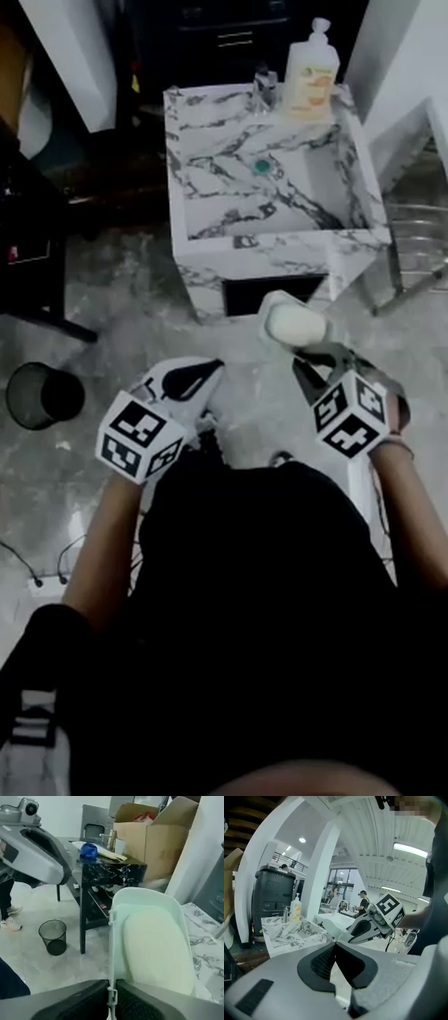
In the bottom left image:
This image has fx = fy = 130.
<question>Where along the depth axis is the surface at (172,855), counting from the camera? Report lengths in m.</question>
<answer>I'd estimate 1.026 m.</answer>
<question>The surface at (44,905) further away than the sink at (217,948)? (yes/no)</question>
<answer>yes</answer>
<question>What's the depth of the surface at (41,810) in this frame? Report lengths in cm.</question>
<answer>Its depth is about 220.3 cm.</answer>
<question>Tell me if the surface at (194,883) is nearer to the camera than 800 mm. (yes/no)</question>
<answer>no</answer>
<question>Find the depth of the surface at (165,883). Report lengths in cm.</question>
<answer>It's about 126.6 cm away.</answer>
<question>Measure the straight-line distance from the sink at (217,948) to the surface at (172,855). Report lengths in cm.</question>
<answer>Roughly 85.5 cm in a straight line.</answer>
